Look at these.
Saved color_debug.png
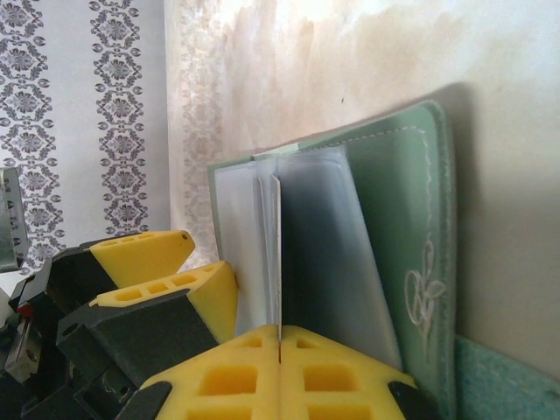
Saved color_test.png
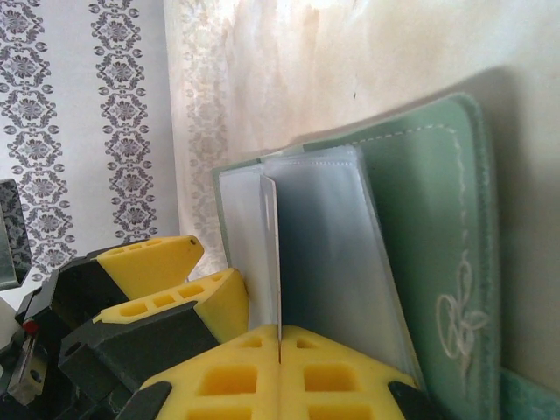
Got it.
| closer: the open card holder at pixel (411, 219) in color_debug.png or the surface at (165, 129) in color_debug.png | The open card holder at pixel (411, 219) in color_debug.png. |
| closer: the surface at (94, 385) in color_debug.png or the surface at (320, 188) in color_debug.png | The surface at (320, 188) in color_debug.png. |
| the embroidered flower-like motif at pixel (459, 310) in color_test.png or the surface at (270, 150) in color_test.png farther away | The surface at (270, 150) in color_test.png. |
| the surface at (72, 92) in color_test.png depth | 53 centimeters. |
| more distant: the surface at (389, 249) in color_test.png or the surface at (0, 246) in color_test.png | The surface at (0, 246) in color_test.png. |
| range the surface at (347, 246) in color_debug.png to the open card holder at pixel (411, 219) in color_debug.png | 2 centimeters. |
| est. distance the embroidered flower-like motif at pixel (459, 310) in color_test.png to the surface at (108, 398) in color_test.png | 12 centimeters. |
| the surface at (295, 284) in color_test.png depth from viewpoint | 12 centimeters. |
